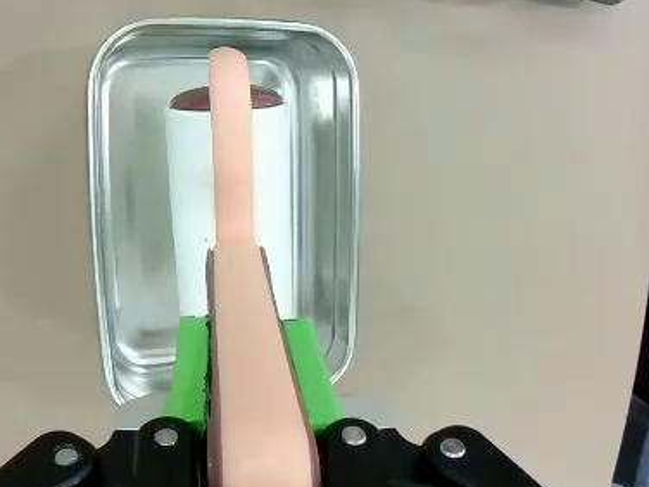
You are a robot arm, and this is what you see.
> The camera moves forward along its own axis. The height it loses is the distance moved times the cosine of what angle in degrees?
29
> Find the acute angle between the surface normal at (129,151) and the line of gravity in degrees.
2
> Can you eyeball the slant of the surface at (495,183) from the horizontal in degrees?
0
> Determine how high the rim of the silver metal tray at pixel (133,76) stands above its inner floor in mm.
56
